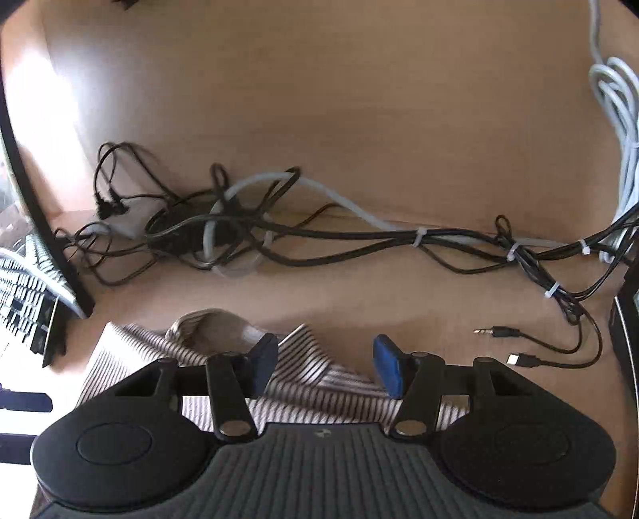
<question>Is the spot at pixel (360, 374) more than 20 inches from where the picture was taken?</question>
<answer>No.</answer>
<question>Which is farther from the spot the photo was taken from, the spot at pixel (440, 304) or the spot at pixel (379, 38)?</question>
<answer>spot at pixel (440, 304)</answer>
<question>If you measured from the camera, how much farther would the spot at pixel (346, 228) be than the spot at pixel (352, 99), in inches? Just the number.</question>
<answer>2.9</answer>
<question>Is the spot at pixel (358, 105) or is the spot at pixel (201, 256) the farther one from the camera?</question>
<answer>spot at pixel (201, 256)</answer>
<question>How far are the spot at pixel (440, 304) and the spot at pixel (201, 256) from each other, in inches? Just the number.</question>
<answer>8.9</answer>
